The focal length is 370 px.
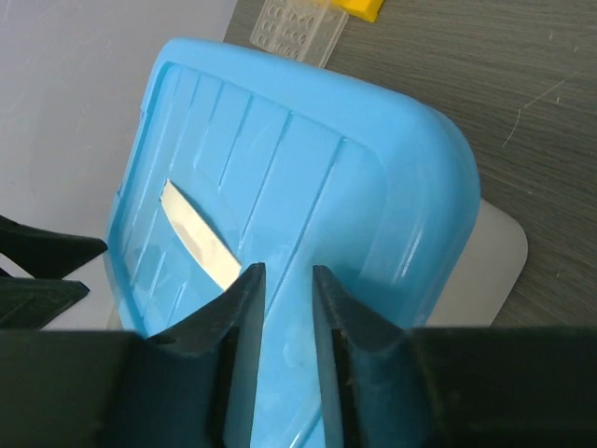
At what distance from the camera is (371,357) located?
45mm

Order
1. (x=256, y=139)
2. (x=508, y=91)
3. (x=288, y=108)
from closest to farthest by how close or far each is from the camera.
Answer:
1. (x=288, y=108)
2. (x=256, y=139)
3. (x=508, y=91)

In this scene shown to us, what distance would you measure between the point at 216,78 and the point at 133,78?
507 millimetres

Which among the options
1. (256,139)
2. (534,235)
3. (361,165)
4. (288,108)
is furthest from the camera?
(534,235)

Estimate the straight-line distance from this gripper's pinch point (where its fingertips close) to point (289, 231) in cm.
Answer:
2.6

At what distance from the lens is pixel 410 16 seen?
0.353m

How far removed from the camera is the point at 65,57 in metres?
0.594

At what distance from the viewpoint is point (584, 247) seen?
0.760 feet

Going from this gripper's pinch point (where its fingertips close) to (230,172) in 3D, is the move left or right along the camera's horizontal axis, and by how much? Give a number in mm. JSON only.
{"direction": "left", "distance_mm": 35}

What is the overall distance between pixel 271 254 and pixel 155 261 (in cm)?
14.7

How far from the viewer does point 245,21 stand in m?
0.596

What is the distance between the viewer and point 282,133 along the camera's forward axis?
183mm

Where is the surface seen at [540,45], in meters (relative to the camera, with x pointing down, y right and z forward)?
(-0.133, 0.180, 0.264)

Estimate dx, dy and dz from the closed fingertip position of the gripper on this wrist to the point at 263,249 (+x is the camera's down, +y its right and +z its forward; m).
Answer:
(-0.007, -0.013, 0.034)

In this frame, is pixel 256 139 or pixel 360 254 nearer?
pixel 360 254

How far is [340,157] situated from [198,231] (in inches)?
4.67

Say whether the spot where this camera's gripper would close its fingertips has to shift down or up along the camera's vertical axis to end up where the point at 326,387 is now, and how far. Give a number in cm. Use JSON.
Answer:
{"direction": "down", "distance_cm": 2.1}

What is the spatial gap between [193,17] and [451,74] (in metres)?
0.526

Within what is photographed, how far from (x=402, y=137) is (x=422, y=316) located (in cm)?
6.2

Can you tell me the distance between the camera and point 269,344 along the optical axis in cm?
17.2

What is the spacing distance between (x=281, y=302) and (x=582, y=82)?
0.820 feet

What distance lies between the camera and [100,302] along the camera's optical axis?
870 mm

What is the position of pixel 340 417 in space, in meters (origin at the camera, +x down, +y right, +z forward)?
(0.035, 0.009, 0.068)

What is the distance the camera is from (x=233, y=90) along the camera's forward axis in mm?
225

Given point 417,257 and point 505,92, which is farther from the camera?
point 505,92

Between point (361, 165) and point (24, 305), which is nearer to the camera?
point (361, 165)

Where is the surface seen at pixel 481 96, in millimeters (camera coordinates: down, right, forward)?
(-106, 152, 292)
